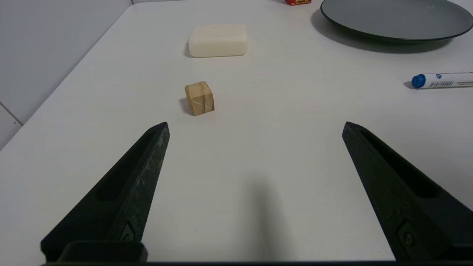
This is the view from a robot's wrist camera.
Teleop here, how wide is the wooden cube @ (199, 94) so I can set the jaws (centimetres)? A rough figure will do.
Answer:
~3 centimetres
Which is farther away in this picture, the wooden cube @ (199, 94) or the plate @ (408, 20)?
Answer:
the plate
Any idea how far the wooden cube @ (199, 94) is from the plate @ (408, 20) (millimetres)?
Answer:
~385 millimetres
